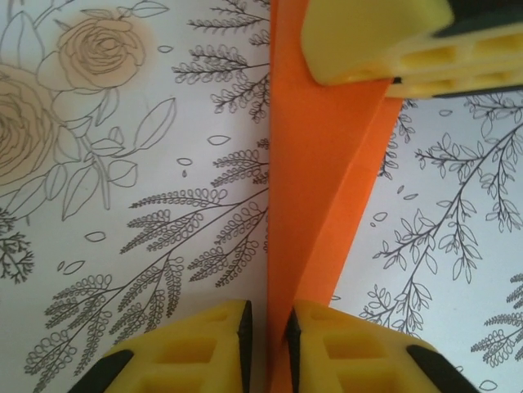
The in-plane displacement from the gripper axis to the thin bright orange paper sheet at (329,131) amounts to 1.5 centimetres right and 5.1 centimetres up.
